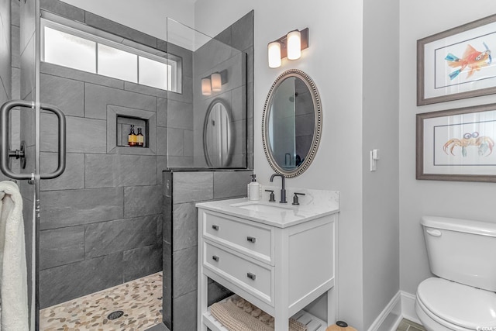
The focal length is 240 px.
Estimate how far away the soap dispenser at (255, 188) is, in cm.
199.1
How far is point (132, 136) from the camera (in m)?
2.426
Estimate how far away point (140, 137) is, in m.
2.488
